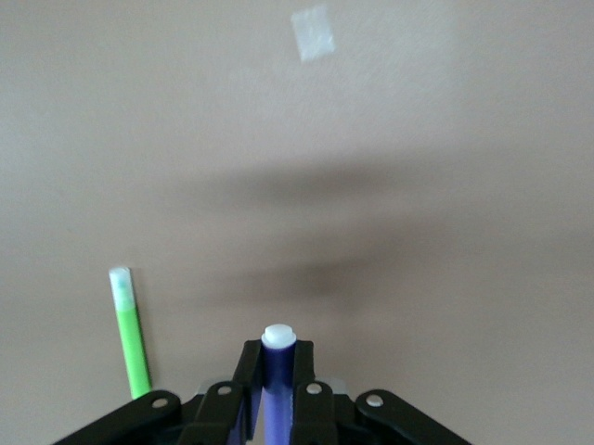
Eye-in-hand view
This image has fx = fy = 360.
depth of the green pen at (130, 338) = 30.6 centimeters.
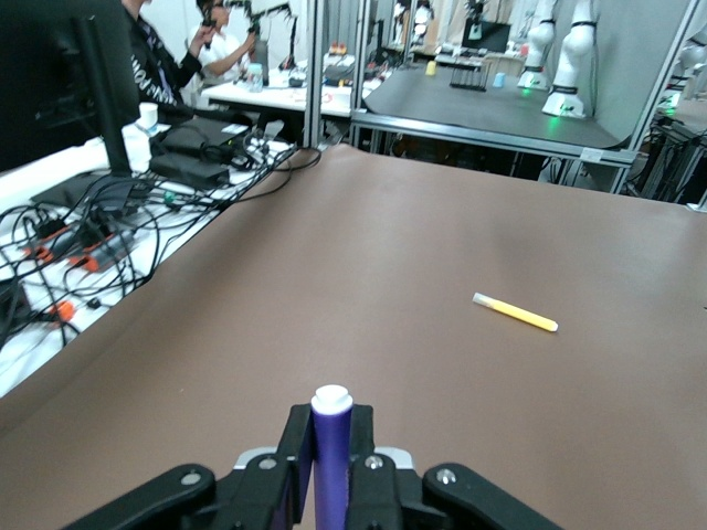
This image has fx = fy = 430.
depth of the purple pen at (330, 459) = 14.7 centimeters.
